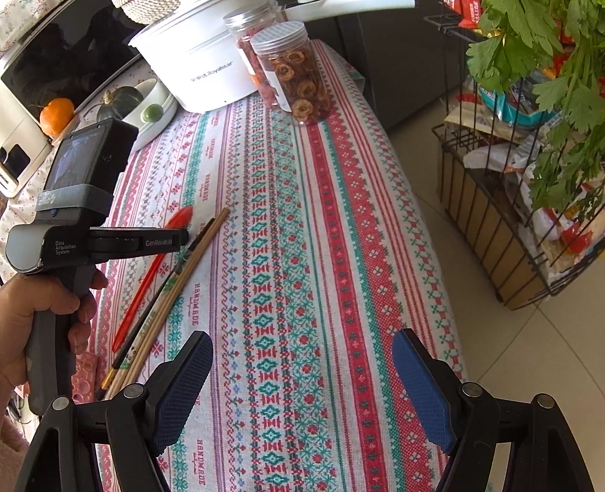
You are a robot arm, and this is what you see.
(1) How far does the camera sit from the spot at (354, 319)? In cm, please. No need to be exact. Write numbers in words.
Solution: Nineteen centimetres
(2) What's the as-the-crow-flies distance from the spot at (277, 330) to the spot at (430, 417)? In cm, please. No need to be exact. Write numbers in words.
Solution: Fifteen centimetres
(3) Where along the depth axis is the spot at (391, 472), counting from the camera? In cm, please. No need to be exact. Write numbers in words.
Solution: Thirteen centimetres
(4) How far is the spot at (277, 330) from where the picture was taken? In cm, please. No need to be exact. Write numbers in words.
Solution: Twenty-one centimetres
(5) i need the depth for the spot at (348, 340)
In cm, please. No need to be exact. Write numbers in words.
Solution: Nineteen centimetres
